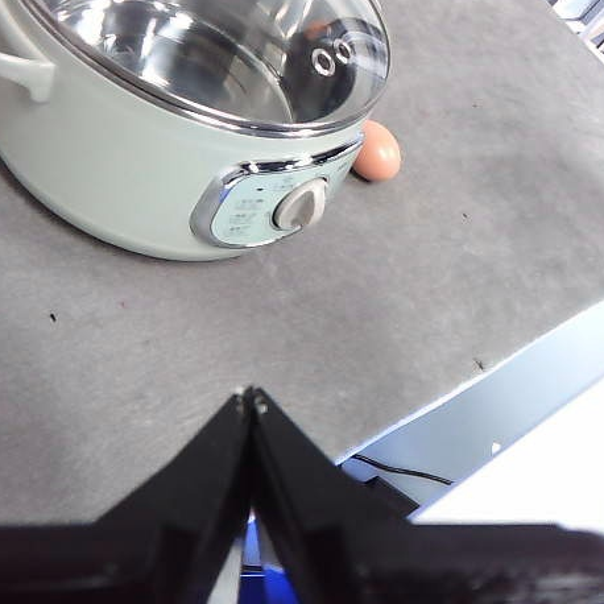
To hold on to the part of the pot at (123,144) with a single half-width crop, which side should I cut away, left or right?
right
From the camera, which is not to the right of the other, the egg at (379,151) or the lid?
the lid
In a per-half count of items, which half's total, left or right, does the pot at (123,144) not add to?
right
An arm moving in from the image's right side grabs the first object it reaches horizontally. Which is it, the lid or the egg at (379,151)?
the egg
